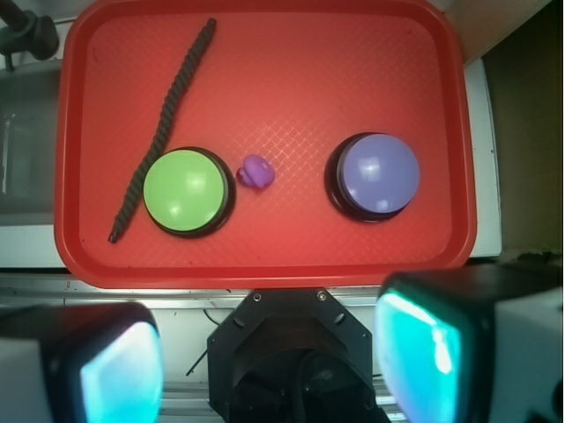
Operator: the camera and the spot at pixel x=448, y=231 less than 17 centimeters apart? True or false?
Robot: False.
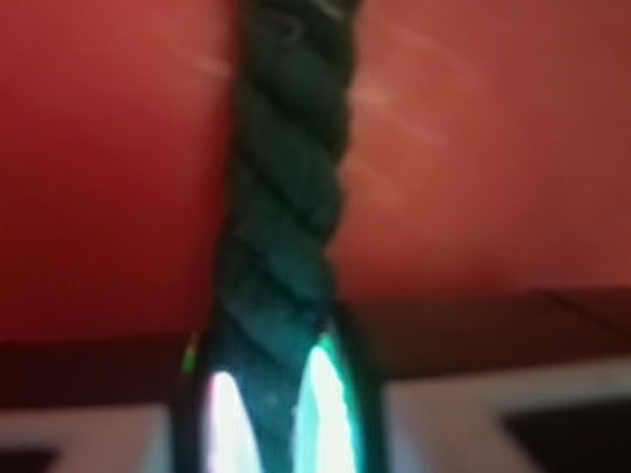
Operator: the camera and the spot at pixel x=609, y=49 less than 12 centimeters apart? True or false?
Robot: True.
